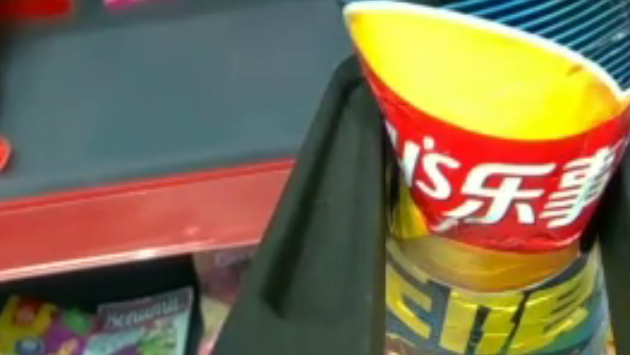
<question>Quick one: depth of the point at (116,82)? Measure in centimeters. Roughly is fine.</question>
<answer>46 centimeters</answer>
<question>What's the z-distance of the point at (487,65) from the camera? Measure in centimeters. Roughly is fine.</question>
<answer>7 centimeters</answer>
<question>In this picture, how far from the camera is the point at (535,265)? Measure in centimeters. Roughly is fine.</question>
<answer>10 centimeters</answer>
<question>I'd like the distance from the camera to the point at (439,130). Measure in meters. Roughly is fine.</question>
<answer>0.08 meters</answer>
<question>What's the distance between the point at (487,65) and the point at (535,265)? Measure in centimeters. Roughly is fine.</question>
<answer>4 centimeters</answer>
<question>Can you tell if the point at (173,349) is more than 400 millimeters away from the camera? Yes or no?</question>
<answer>yes</answer>
